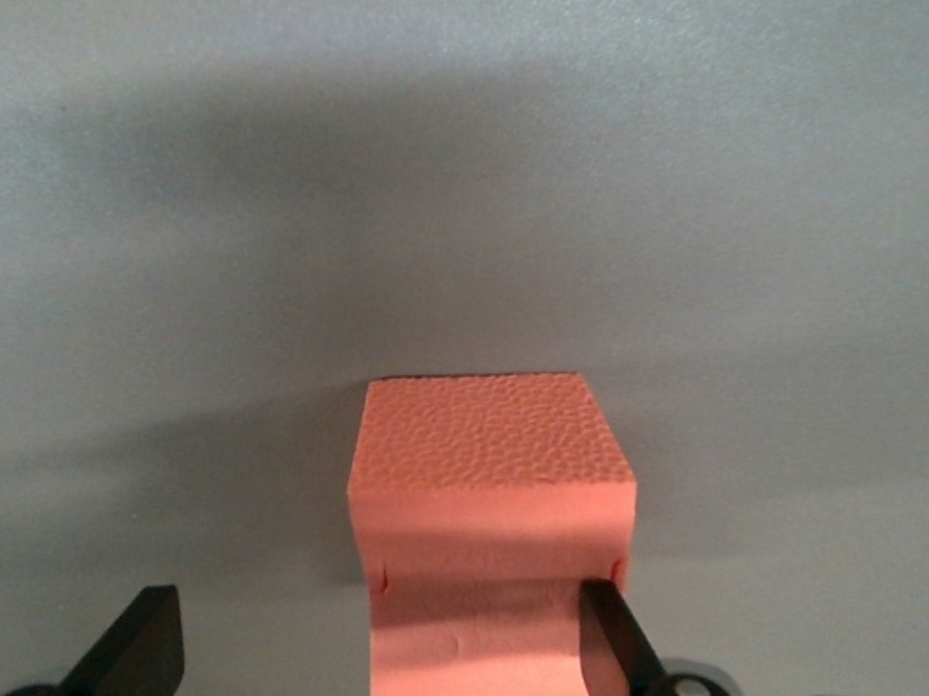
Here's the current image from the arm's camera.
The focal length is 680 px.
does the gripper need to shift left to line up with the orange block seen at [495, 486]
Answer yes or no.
no
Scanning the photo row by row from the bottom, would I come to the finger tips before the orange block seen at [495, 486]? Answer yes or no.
yes
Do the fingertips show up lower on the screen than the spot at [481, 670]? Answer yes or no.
no
